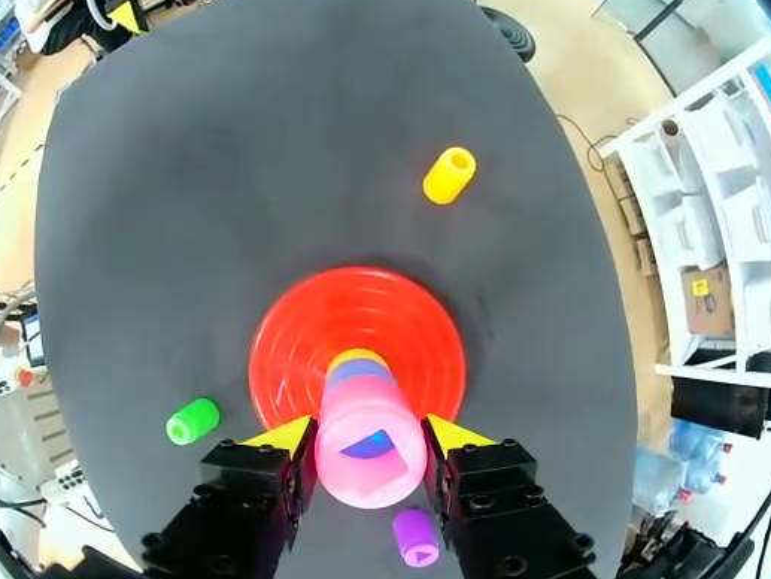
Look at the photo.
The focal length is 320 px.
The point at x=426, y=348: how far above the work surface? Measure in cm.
2.3 cm.
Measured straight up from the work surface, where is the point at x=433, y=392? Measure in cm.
2.3 cm.
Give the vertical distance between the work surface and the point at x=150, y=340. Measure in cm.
0.0 cm.
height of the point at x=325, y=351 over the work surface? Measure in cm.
2.4 cm.
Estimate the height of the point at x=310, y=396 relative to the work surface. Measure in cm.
2.4 cm.
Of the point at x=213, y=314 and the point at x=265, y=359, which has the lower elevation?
The point at x=213, y=314.
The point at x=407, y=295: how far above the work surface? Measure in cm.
2.2 cm.
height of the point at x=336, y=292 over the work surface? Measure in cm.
2.1 cm.
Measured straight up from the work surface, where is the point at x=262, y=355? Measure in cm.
2.3 cm.
